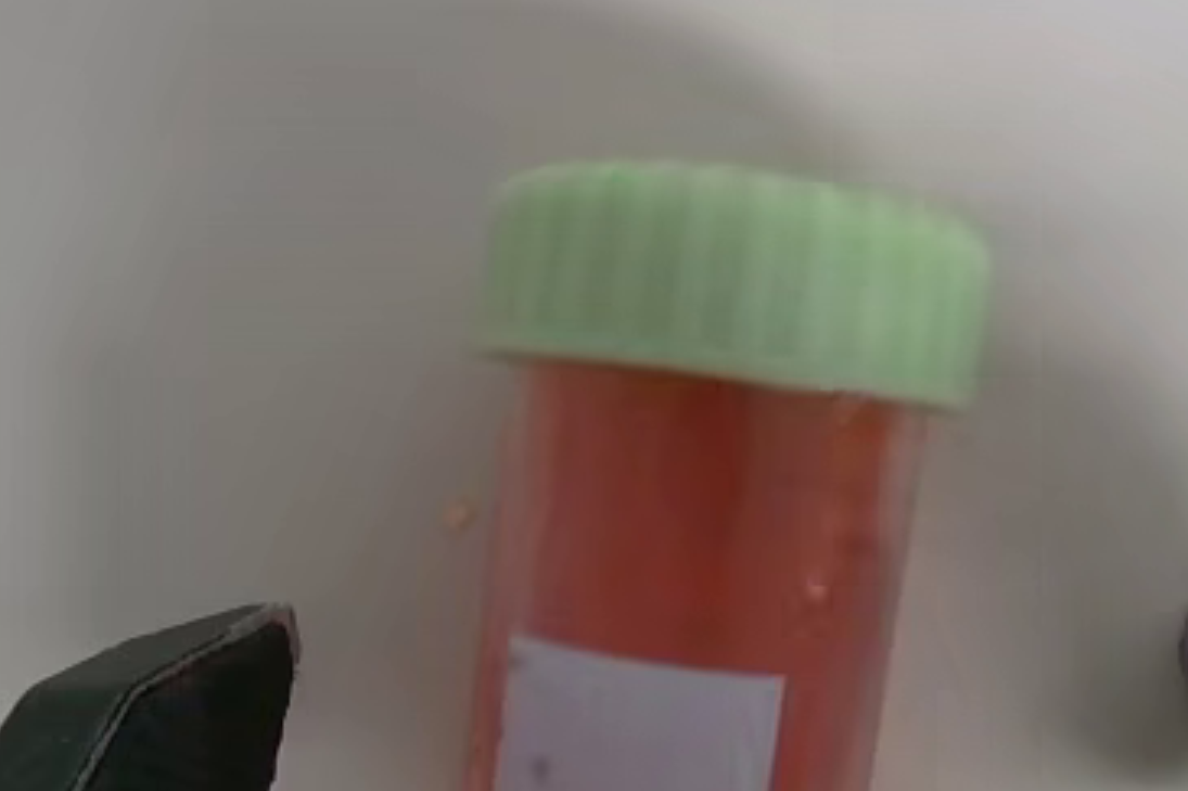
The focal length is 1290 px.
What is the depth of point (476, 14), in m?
0.099
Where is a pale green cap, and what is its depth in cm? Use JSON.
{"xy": [714, 271], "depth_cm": 7.8}
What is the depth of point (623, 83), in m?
0.099
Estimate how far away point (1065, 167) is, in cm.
9.7
